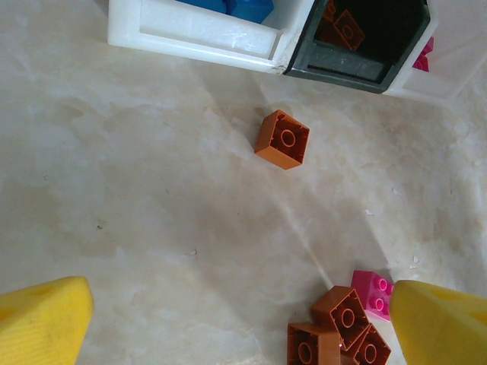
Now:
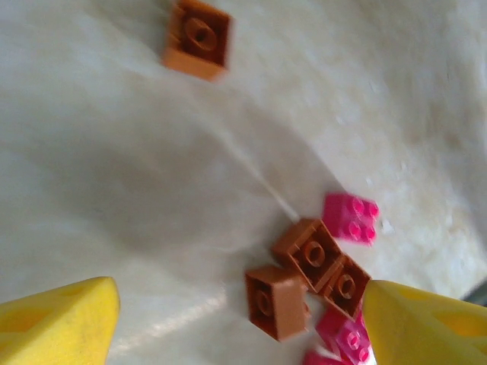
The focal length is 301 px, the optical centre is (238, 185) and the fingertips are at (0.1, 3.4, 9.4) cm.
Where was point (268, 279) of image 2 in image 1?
[313, 330]
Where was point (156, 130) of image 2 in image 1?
[242, 197]
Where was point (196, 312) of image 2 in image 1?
[249, 353]
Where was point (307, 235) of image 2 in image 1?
[343, 298]
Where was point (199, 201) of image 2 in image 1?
[263, 258]
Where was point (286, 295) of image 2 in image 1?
[327, 347]
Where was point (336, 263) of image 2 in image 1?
[363, 330]
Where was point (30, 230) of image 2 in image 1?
[148, 255]
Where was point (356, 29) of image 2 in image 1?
[384, 146]
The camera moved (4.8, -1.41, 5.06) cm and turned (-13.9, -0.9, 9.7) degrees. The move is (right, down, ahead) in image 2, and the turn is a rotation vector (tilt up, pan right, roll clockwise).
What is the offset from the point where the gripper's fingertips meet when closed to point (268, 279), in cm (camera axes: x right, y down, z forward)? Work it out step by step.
In image 1: (313, 330)
Lens distortion: small
With the camera's turn undone = (313, 330) rotated by (13.9, 0.9, -9.7) degrees = (328, 235)
Parallax in x = 328 - 268 = 60 px
Pixels from centre = 328 - 238 = 90 px
Depth = (focal length × move right - pixels from centre × move ahead) / parallax = (301 × 4.8 - 90 × 5.06) / 60 = (1444.8 - 455.4) / 60 = 989.4 / 60 = 16.5 cm
Right of the camera = (x - centre x) × depth / focal length = (268 - 238) × 16.5 / 301 = 1.6 cm
Down from the camera = (y - centre y) × depth / focal length = (279 - 185) × 16.5 / 301 = 5.2 cm
Offset = (right, down, depth) - fingertips = (1.6, 5.2, 16.5) - (0.1, 3.4, 9.4) = (1.5, 1.8, 7.1) cm
Between the fingers? no
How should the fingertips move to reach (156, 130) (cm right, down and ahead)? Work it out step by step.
In image 1: (242, 197)
Lens distortion: small
With the camera's turn undone = (242, 197) rotated by (13.9, 0.9, -9.7) degrees = (243, 122)
Parallax in x = 243 - 156 = 87 px
Pixels from centre = 243 - 238 = 5 px
Depth = (focal length × move right - pixels from centre × move ahead) / parallax = (301 × 4.8 - 5 × 5.06) / 87 = (1444.8 - 25.3) / 87 = 1419.5 / 87 = 16.3 cm
Right of the camera = (x - centre x) × depth / focal length = (156 - 238) × 16.3 / 301 = -4.4 cm
Down from the camera = (y - centre y) × depth / focal length = (130 - 185) × 16.3 / 301 = -3.0 cm
Offset = (right, down, depth) - fingertips = (-4.4, -3.0, 16.3) - (0.1, 3.4, 9.4) = (-4.5, -6.4, 6.9) cm
Between the fingers? no
